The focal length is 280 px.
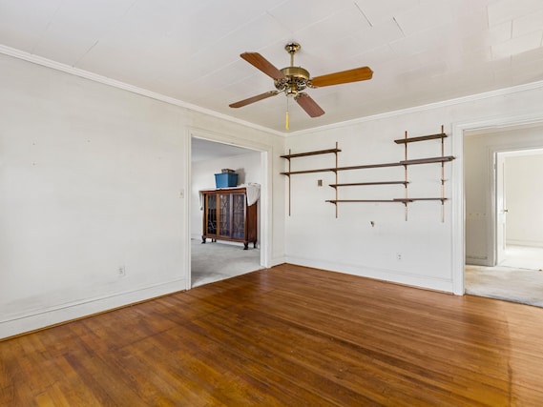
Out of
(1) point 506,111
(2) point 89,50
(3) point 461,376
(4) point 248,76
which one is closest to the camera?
(3) point 461,376

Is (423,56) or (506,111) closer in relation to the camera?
(423,56)

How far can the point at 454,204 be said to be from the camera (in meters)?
3.73

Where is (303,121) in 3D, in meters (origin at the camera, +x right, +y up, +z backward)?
(0.52, 1.33, -4.55)

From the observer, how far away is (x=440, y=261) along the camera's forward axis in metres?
3.83

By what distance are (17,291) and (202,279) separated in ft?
7.25

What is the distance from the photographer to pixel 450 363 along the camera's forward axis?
2.10 m

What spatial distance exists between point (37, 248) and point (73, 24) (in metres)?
1.93

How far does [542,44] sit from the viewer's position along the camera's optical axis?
7.95ft

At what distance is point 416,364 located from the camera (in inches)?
82.1

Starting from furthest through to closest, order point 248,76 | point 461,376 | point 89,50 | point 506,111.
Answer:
point 506,111
point 248,76
point 89,50
point 461,376

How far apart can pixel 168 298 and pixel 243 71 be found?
2.73 m

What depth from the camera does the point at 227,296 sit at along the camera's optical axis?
3.47 metres

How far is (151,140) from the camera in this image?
11.0 ft

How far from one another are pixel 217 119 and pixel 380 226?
2.94 meters

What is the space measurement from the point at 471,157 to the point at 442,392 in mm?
5090

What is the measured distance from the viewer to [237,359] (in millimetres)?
2096

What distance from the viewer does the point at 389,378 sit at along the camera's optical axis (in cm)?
191

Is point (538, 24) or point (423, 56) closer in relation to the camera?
point (538, 24)

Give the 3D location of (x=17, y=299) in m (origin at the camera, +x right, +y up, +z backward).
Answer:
(-2.25, -0.85, -2.38)

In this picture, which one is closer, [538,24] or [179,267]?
[538,24]

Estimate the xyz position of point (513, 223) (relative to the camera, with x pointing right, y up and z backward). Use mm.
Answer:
(6471, -536, -7795)

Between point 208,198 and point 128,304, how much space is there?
4913mm
